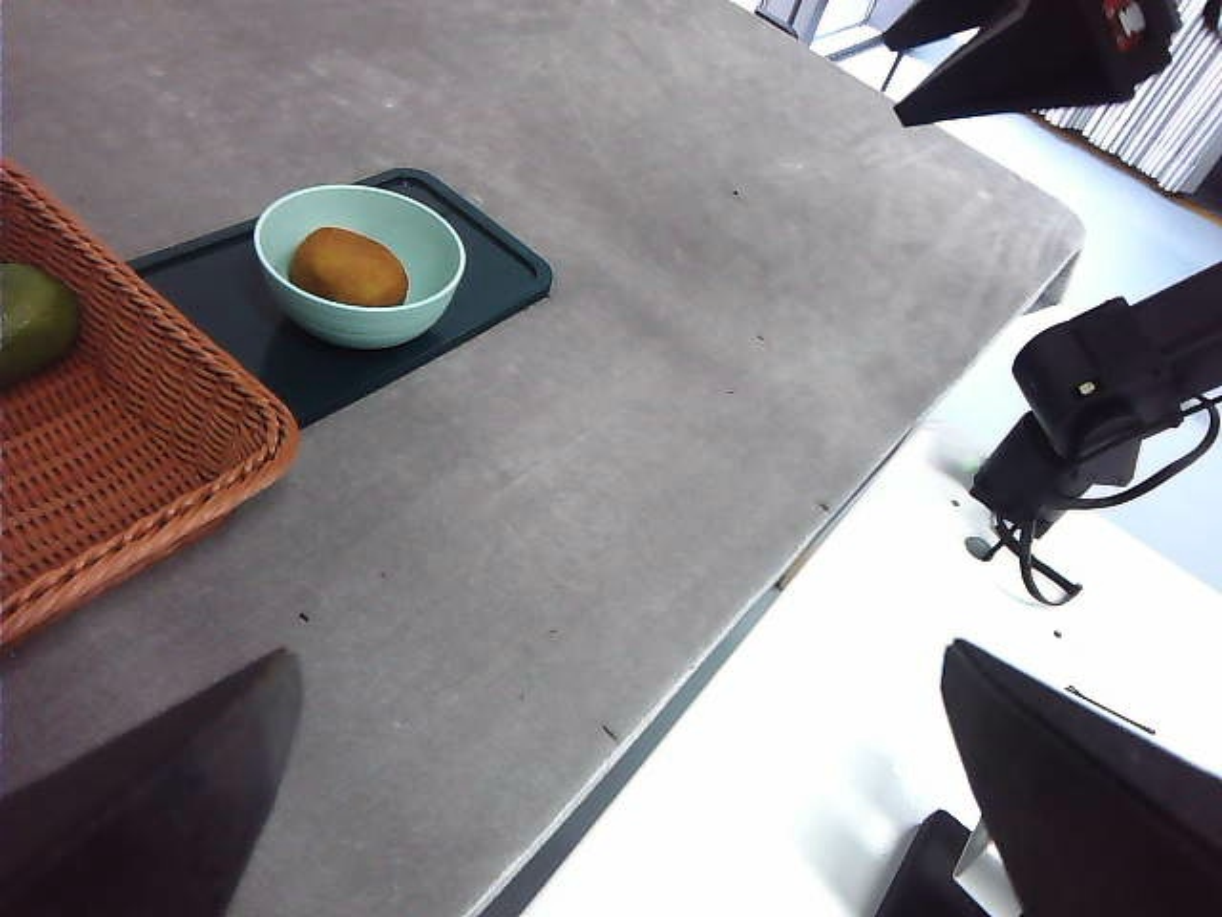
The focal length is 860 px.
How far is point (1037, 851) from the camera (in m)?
0.098
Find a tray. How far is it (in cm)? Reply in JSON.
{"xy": [210, 277], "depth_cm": 55.3}
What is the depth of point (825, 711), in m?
0.463
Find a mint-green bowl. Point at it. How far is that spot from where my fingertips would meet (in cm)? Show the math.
Where the fingertips would meet: at (632, 667), depth ≈ 12.3 cm
Mint-green bowl: at (422, 239), depth ≈ 56.8 cm
Ahead = object depth - fingertip depth = 56.8 - 12.3 = 44.5 cm
Right of the fingertips ≈ -13.3 cm
Down from the fingertips ≈ -17.3 cm
Total distance = √(ahead² + right² + down²) = √(44.5² + (-13.3)² + (-17.3)²) = 49.6 cm
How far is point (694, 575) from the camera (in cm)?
50.0
